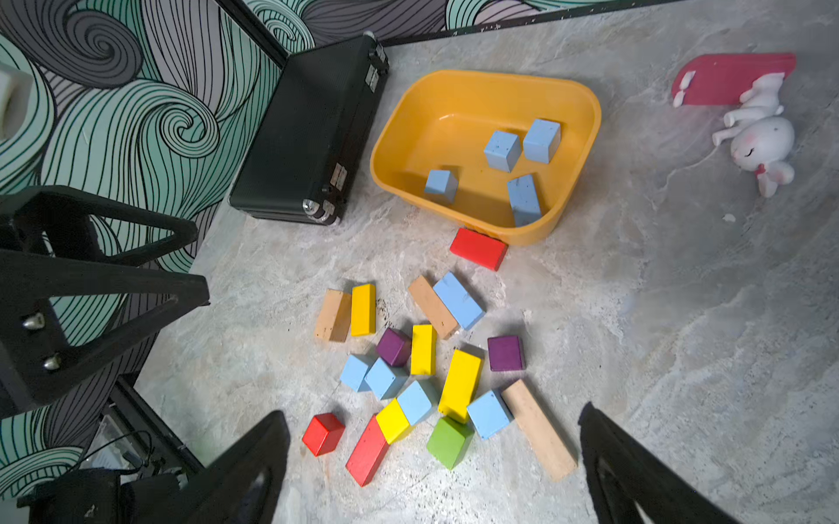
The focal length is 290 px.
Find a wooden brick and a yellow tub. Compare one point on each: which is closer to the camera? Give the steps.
Wooden brick: pixel (333, 319), depth ≈ 37.1 cm
Yellow tub: pixel (447, 117), depth ≈ 42.9 cm
Compare the depths: 37.1 < 42.9
Answer: wooden brick
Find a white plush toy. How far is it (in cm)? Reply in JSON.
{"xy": [761, 132], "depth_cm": 23.8}
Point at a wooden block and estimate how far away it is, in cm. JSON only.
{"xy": [557, 461], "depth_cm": 24.9}
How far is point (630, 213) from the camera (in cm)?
29.7
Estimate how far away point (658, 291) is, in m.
0.269
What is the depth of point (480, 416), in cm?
26.9
